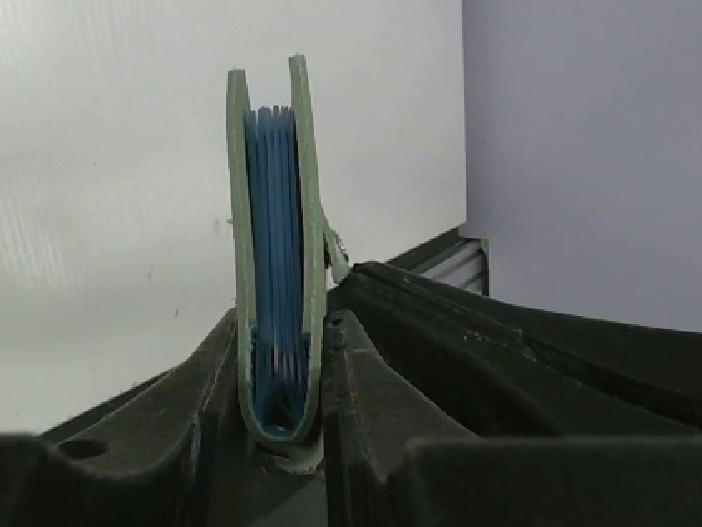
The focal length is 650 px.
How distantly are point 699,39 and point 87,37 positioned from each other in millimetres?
549

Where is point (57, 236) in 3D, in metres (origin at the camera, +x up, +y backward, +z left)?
(0.015, -0.355, 0.163)

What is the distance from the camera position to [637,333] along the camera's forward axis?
15.2 centimetres

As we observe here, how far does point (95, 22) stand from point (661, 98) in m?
0.537

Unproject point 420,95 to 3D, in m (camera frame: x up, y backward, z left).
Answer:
(0.170, -0.657, -0.070)

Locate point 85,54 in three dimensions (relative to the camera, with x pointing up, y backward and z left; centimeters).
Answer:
(11.7, -35.4, 14.8)

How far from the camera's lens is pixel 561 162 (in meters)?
0.721

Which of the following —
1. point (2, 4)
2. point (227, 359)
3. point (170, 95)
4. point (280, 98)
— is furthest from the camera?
point (280, 98)

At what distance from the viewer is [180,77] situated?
41.0 cm

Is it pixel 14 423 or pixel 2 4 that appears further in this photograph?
pixel 14 423

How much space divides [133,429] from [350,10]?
524 mm

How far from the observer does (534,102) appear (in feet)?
2.356

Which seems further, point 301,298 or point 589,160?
point 589,160

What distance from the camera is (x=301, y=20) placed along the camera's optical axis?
0.498m

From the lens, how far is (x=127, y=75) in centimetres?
37.7

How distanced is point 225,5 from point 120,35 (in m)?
0.089

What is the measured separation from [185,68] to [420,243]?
0.351 meters

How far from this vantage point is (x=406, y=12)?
61.7cm

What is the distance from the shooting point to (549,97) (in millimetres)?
707

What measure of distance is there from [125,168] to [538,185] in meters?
0.500

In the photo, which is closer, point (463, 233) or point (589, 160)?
point (589, 160)

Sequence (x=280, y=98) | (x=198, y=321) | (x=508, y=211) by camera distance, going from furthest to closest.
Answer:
(x=508, y=211)
(x=280, y=98)
(x=198, y=321)

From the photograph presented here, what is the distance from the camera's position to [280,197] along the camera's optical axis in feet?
0.387
